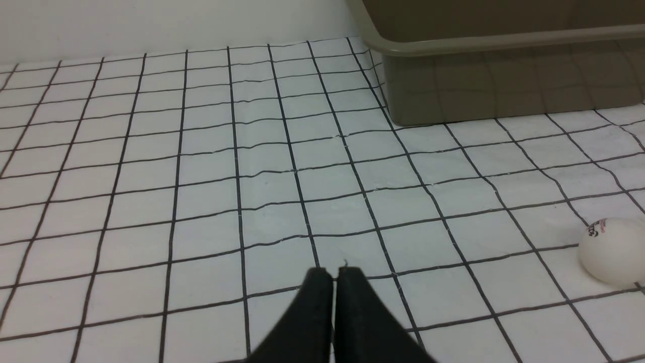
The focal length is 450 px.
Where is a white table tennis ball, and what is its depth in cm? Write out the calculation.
Location: (612, 243)
Edge pixels: (611, 218), (611, 284)
Size in pixels = 284 − 218 = 66 px
Actual size ≈ 3.9 cm
Depth = focal length × actual size / size in pixels = 450 × 3.9 / 66 = 26.6 cm
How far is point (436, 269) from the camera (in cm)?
29.6
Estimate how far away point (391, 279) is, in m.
0.29
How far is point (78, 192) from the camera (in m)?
0.36
